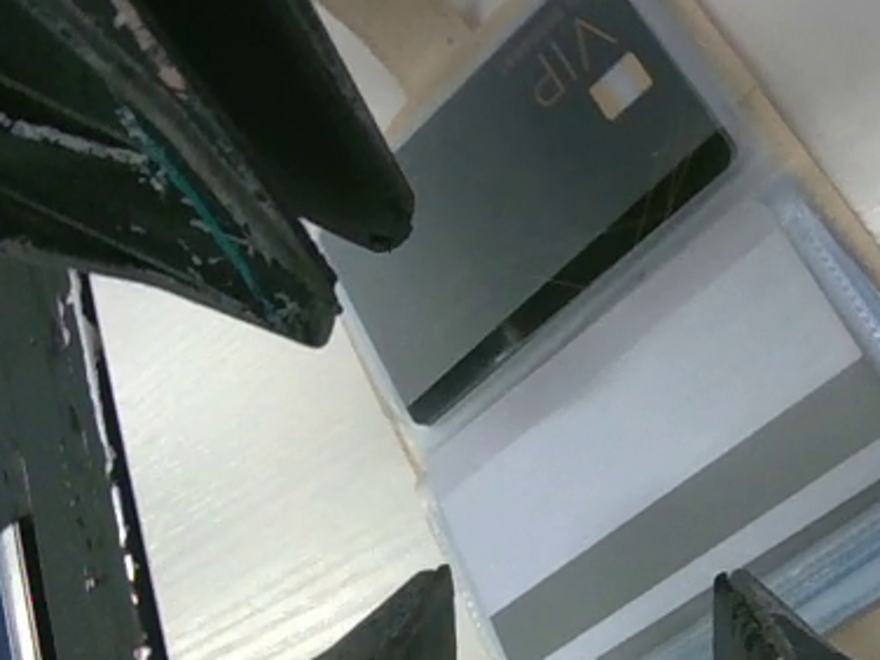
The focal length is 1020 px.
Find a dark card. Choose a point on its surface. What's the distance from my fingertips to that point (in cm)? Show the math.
Where the fingertips would meet: at (581, 588), depth ~ 15.0 cm
Dark card: at (572, 143), depth ~ 19.9 cm
Ahead = object depth - fingertip depth = 19.9 - 15.0 = 4.9 cm
Right of the fingertips ~ -0.2 cm
Down from the fingertips ~ -8.2 cm
Straight-line distance = sqrt(ahead**2 + right**2 + down**2) = sqrt(4.9**2 + (-0.2)**2 + (-8.2)**2) = 9.6 cm
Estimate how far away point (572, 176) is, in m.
0.198
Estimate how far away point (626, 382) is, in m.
0.186
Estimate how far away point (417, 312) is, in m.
0.214
